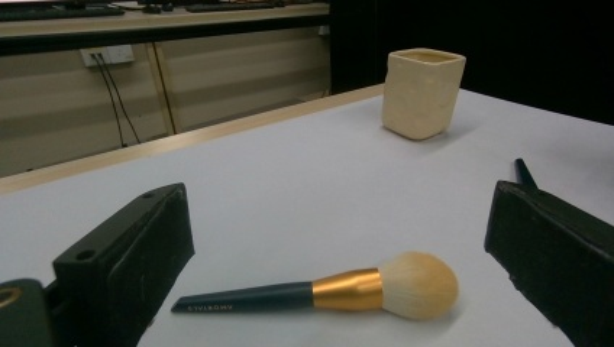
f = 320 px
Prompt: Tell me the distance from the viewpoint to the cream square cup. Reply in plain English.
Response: I'd estimate 0.401 metres.

